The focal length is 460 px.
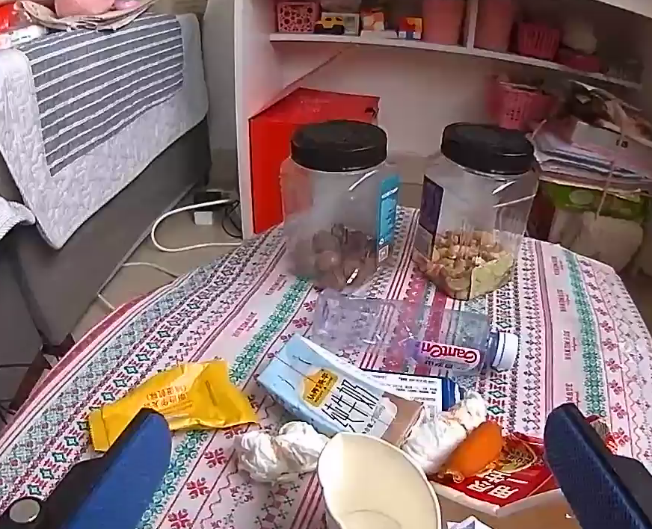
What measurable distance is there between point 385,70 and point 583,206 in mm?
641

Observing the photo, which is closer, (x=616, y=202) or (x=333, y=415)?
(x=333, y=415)

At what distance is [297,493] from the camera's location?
288mm

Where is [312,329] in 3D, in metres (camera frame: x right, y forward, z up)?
(-0.013, 0.417, -0.059)

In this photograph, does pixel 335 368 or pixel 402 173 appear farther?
pixel 402 173

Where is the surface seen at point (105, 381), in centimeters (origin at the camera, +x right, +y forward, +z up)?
(-19.8, 36.8, -10.1)

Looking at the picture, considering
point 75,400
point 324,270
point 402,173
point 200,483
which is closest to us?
point 200,483

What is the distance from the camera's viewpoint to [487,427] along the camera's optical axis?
28.1cm

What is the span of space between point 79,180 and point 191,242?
0.38 m

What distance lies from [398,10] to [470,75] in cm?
28.6

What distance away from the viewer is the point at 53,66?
22.87 inches

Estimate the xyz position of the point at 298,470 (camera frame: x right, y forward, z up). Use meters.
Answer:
(-0.020, 0.283, -0.136)

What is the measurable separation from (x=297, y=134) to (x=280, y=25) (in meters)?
0.77

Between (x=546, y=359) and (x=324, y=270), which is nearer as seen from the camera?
(x=546, y=359)

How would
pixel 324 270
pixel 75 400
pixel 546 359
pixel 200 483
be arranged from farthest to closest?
pixel 324 270
pixel 546 359
pixel 75 400
pixel 200 483

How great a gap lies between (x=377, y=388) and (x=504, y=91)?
0.98 m

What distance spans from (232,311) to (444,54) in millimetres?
1013

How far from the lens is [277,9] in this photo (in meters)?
1.01

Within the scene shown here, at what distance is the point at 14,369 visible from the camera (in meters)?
0.59

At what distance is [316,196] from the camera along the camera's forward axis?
16.88 inches

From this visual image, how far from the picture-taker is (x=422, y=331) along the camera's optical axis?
376 millimetres

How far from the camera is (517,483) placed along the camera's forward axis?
0.792ft

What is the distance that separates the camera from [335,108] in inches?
41.16
